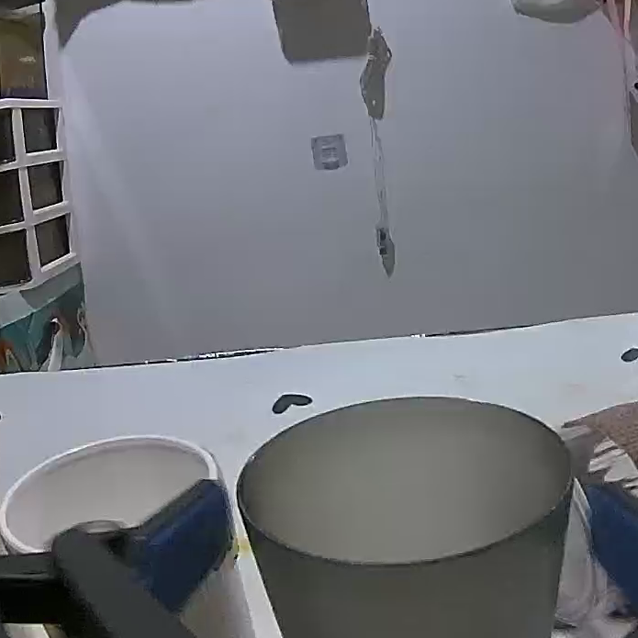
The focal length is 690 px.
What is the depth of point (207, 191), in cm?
108.3
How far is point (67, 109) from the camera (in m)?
1.017
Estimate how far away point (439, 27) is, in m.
1.021
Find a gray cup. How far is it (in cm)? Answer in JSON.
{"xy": [458, 584], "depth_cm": 11.5}
